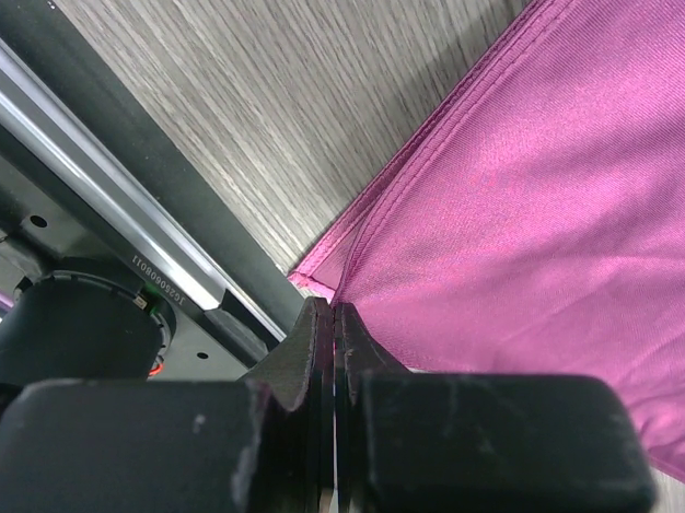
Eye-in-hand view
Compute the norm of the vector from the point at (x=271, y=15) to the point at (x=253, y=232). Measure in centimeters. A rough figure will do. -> 8
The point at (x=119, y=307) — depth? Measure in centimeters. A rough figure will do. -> 18
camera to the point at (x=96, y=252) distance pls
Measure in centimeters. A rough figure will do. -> 19
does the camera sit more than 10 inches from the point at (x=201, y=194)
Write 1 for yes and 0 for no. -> 0
